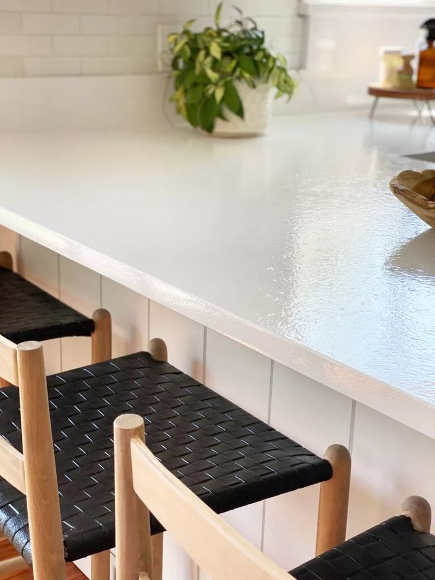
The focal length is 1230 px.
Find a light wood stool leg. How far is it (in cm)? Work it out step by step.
Position in the image: (40, 466)
Edges: (28, 343), (51, 577)
Span in pixels = √((51 − 28)² + (577 − 343)²) = 235 px
Physical span ≈ 37.1 cm
Distance from the camera = focal length × physical span / span in pixels = 1230 × 37.1 / 235 = 194.2 cm
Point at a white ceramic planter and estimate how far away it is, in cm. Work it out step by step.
Position in the image: (252, 113)
Edges: (226, 136), (271, 87)
Span in pixels = √((271 − 226)² + (136 − 87)²) = 67 px
Physical span ≈ 17.8 cm
Distance from the camera = focal length × physical span / span in pixels = 1230 × 17.8 / 67 = 326.8 cm
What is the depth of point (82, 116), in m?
3.372
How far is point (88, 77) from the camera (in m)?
3.357
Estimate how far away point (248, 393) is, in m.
2.357
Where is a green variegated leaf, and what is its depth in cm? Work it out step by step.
Position in the image: (233, 100)
Edges: (226, 83), (242, 118)
Span in pixels = √((242 − 226)² + (118 − 83)²) = 38 px
Physical span ≈ 10.0 cm
Distance from the camera = focal length × physical span / span in pixels = 1230 × 10.0 / 38 = 323.7 cm
